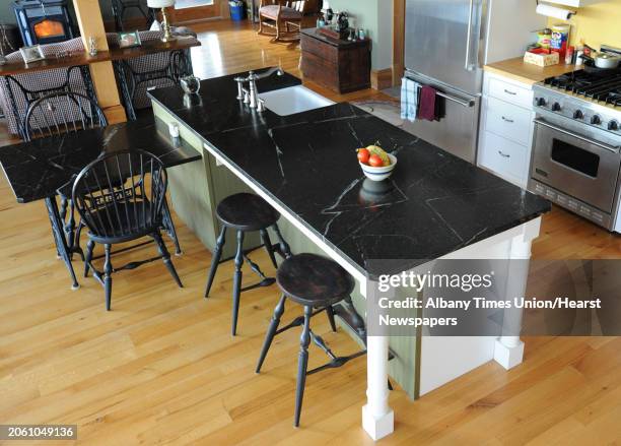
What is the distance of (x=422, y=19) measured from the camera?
495cm

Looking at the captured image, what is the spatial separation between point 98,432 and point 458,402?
1644 millimetres

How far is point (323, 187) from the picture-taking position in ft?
9.18

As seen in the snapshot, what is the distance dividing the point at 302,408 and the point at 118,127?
2.37 meters

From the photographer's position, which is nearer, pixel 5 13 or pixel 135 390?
pixel 135 390

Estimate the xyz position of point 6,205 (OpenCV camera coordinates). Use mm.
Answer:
(-2423, -138, 4867)

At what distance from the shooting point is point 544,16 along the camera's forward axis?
4602 mm

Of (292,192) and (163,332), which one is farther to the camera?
(163,332)

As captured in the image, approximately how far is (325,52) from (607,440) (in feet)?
17.5

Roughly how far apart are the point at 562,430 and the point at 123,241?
2.42 meters

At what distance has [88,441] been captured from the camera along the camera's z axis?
8.95 ft

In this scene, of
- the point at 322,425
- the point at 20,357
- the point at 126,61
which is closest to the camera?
the point at 322,425

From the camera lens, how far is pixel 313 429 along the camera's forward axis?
2.71m

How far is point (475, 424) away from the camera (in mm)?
2693

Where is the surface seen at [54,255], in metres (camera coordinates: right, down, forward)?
(-1.74, 0.22, 4.14)

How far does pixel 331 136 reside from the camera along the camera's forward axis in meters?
3.33

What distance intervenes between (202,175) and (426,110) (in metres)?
2.20

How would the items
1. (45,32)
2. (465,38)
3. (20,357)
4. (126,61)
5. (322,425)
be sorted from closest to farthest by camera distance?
1. (322,425)
2. (20,357)
3. (465,38)
4. (126,61)
5. (45,32)

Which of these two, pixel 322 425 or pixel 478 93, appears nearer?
pixel 322 425

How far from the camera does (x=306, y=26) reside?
387 inches

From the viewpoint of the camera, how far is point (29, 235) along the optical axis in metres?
4.40

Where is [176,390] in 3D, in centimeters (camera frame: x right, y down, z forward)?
(-66, 82, 297)

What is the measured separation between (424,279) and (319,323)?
1.03 metres
